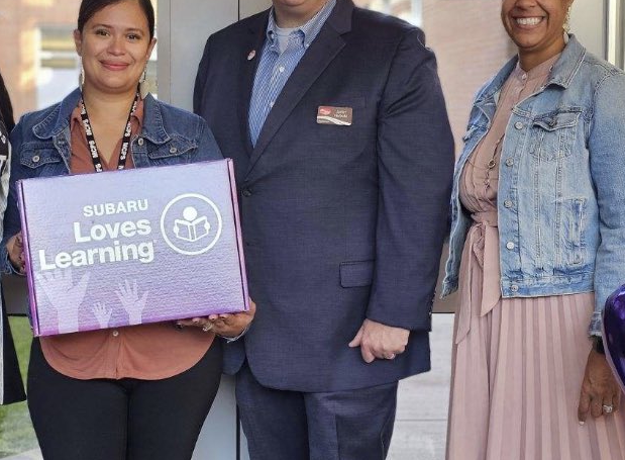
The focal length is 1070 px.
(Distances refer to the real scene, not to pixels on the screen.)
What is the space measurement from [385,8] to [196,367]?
1.10m

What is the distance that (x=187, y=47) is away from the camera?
2854mm

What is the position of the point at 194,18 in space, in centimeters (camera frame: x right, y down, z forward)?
(-32, -57, 284)

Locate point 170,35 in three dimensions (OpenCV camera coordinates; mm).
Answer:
(-383, -523, 2848)

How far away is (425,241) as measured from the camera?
2.41 metres

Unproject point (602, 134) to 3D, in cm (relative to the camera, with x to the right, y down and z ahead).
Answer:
(61, -20, 229)

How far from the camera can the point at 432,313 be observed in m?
2.92

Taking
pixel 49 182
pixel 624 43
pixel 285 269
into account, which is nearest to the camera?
pixel 49 182

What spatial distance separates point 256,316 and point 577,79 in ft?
2.91

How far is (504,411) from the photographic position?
7.79 ft

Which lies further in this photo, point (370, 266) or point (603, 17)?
point (603, 17)

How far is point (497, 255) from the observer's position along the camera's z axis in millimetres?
2369

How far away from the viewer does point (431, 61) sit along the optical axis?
8.27 ft

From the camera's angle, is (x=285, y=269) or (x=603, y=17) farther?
(x=603, y=17)

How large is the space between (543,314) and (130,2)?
111 cm

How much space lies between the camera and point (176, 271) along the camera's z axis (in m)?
2.15

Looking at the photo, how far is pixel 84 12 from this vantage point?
2.29m

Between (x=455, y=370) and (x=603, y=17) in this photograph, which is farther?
(x=603, y=17)

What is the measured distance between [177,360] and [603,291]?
91 cm

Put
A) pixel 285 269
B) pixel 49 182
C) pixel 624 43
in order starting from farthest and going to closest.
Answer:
pixel 624 43, pixel 285 269, pixel 49 182

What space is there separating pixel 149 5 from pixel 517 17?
0.81m

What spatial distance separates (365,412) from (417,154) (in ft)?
2.00

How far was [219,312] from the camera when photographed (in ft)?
7.17
